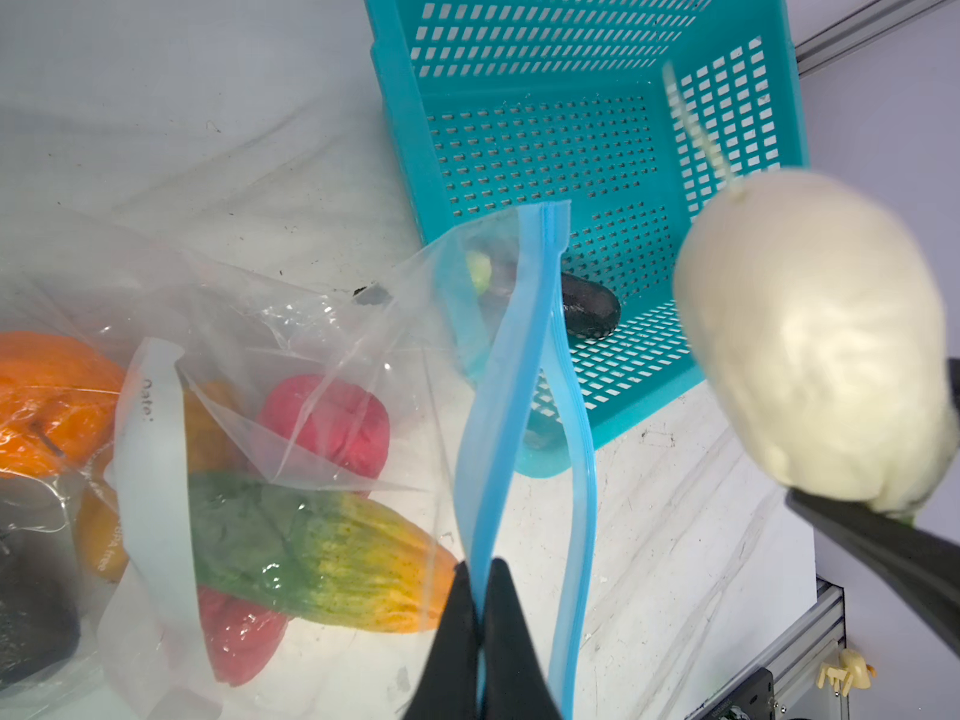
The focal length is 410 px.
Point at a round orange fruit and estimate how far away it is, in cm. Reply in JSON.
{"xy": [18, 399], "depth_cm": 16.7}
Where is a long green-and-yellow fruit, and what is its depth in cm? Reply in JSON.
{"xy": [318, 555], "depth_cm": 15.8}
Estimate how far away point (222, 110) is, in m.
0.23
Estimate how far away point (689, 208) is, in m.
0.41
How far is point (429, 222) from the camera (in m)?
0.18
